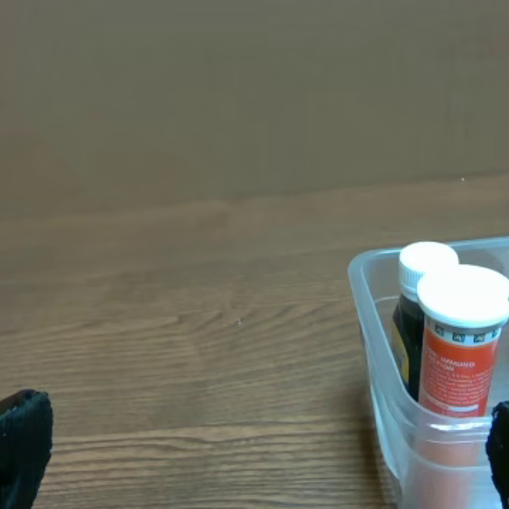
fingertips → the white cap at (426, 256): 16.3 cm
